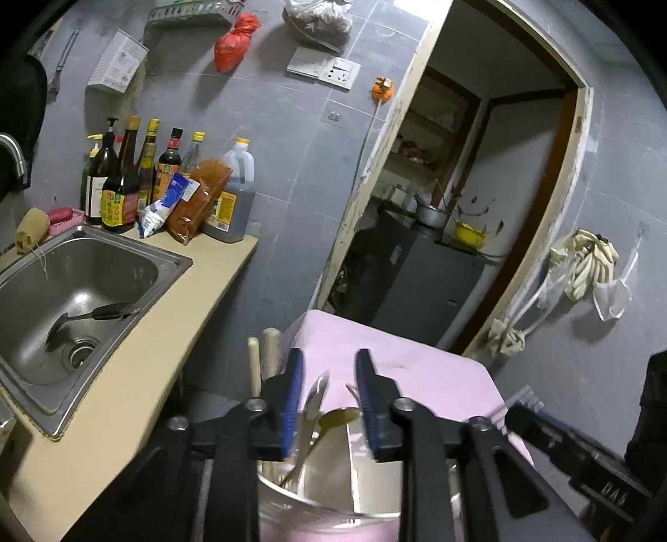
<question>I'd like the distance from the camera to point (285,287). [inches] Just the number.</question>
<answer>29.7</answer>
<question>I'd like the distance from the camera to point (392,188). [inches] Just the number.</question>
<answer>70.4</answer>
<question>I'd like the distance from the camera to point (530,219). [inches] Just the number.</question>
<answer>30.4</answer>
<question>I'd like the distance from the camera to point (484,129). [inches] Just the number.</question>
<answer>54.1</answer>
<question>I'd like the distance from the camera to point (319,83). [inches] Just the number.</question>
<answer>19.1</answer>
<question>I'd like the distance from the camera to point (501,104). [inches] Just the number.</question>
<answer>46.0</answer>
